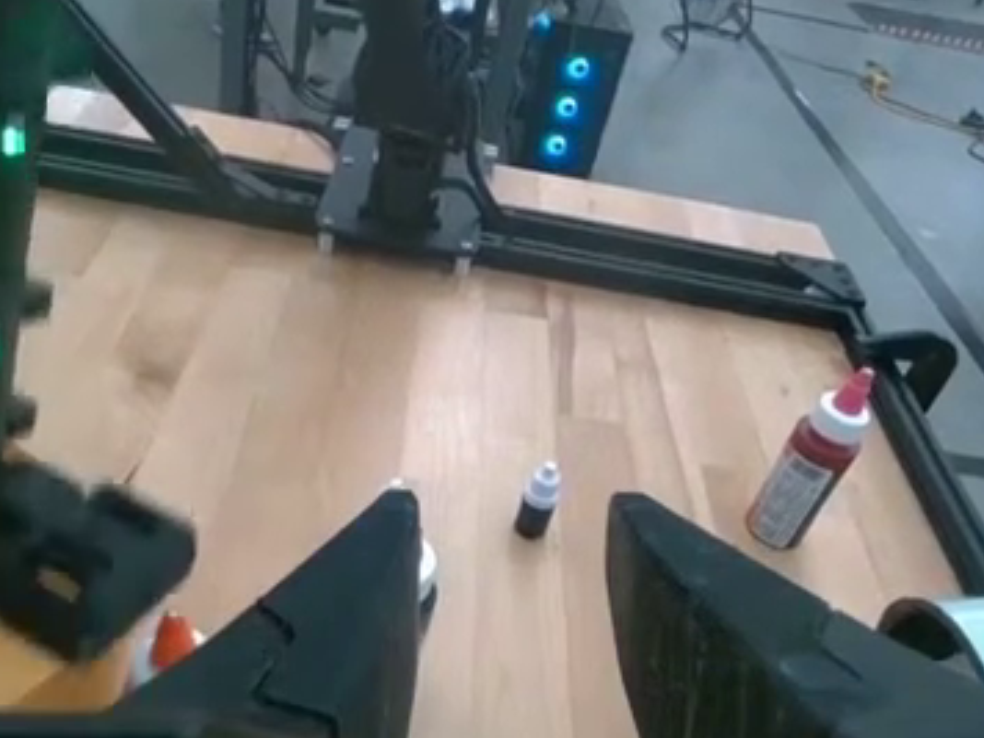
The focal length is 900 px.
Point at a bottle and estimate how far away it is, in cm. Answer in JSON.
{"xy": [825, 443], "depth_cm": 48.2}
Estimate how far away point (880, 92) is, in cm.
404.0
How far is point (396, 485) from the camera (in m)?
0.513
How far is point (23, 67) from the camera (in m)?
0.201
